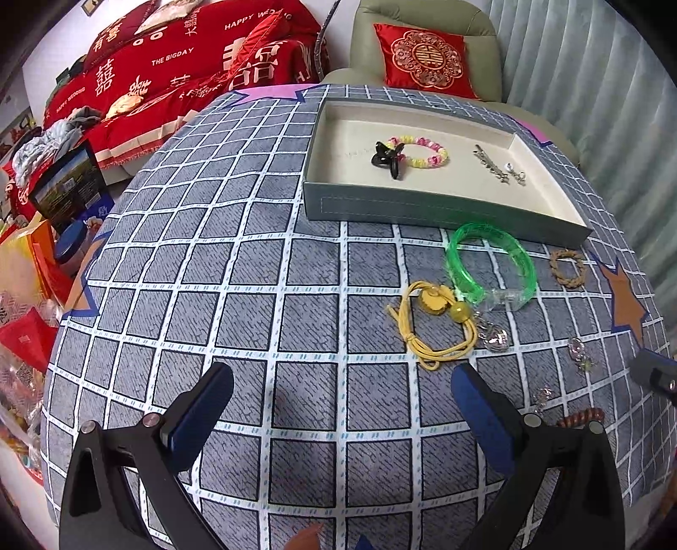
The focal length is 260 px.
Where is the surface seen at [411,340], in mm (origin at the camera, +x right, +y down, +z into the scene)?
(39, 28, 140)

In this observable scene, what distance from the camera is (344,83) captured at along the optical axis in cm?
59.2

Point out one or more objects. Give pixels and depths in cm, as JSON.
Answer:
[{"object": "tablecloth", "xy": [254, 275], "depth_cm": 16.6}]

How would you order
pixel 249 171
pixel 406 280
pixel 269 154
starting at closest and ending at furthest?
1. pixel 406 280
2. pixel 249 171
3. pixel 269 154

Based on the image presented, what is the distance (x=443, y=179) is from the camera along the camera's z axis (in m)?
0.228

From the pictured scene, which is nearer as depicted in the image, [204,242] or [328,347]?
[328,347]

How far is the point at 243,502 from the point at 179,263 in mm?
165

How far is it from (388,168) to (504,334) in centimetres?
18.1

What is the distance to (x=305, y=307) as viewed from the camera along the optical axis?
0.513 ft

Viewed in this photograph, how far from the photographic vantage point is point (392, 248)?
180 millimetres

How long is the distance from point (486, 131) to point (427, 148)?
134 millimetres

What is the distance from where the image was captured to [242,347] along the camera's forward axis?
0.141 m

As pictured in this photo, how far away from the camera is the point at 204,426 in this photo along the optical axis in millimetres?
75

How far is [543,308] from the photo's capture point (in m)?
0.160

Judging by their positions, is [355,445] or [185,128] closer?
[355,445]

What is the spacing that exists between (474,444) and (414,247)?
138 millimetres

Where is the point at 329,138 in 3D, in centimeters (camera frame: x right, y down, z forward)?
(-1.3, -17.1, 26.1)

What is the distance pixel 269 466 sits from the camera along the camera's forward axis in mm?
107
